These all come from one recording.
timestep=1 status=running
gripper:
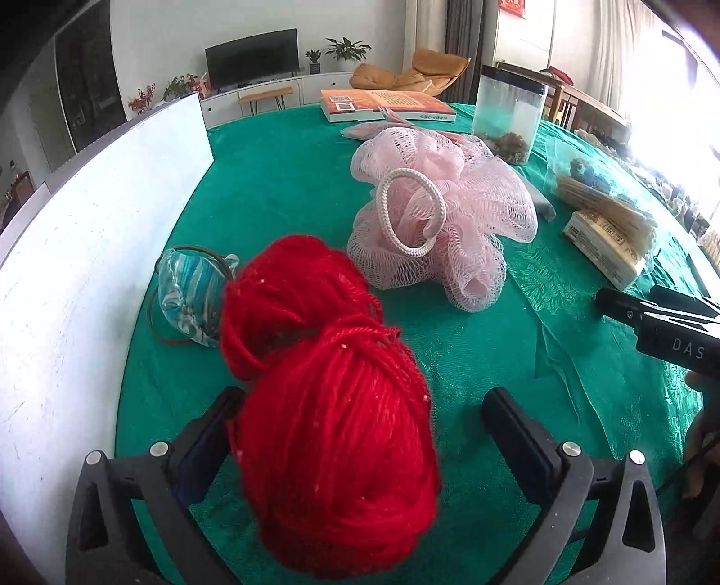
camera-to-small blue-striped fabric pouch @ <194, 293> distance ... 0.108 m
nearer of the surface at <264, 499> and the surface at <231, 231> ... The surface at <264, 499>
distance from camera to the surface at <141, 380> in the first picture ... 0.110 m
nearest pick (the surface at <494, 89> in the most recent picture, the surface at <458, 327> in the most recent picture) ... The surface at <458, 327> in the most recent picture
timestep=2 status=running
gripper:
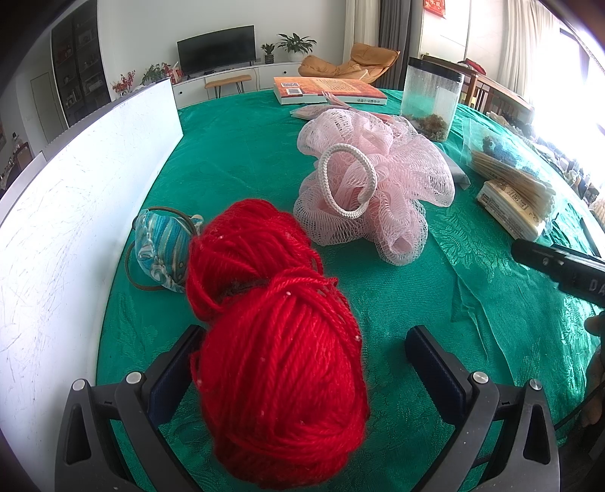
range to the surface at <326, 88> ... 0.345 m
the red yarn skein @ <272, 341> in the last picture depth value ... 0.062 m
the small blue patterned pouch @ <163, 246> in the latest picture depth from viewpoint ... 0.108 m
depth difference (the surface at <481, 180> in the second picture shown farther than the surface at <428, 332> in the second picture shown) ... 0.117 m
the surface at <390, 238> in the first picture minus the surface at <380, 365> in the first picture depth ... 0.030 m
